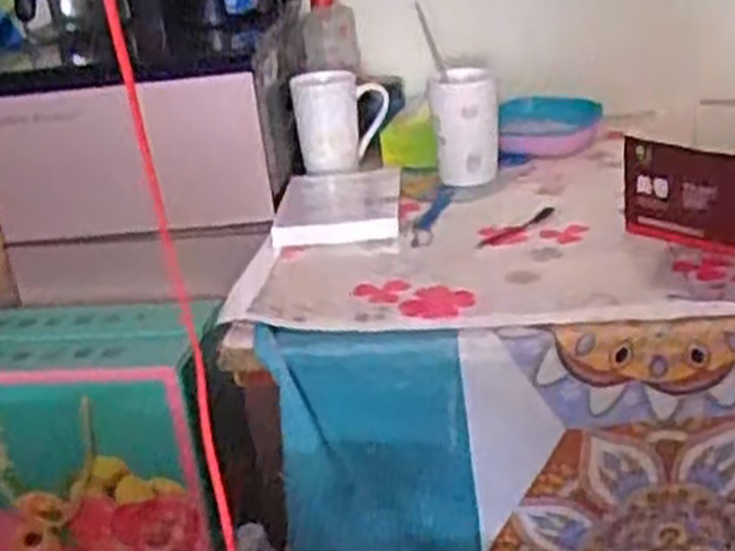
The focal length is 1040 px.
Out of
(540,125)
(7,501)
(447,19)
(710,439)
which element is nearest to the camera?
(710,439)

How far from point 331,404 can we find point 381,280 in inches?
5.30

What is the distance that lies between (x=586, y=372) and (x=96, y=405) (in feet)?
1.533

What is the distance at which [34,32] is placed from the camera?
1.217 m

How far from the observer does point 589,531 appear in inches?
34.49

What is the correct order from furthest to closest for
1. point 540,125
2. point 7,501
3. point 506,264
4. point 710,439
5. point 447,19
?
point 447,19 → point 540,125 → point 7,501 → point 506,264 → point 710,439

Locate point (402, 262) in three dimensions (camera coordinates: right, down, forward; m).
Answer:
(0.032, -0.012, 0.956)

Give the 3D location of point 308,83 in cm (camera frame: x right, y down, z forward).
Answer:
(-6.6, -21.4, 116.4)

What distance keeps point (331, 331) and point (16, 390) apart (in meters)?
0.352

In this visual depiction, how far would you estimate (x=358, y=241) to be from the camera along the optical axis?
1.011 metres

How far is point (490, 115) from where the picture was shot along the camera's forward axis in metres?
1.107

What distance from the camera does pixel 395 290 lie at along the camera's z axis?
2.962 ft

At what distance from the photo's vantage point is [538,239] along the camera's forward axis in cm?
98.3

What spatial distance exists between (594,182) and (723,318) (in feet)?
1.197

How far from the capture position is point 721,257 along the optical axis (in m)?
0.885

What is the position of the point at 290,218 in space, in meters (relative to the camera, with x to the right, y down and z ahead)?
(-0.077, -0.058, 1.046)

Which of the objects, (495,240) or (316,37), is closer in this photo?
(495,240)

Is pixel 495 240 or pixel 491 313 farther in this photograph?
pixel 495 240

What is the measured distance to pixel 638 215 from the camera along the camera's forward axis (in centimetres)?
94.8

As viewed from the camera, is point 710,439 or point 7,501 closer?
point 710,439

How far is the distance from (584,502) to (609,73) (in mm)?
759

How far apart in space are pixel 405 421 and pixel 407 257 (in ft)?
0.567

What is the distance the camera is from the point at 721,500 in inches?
33.55
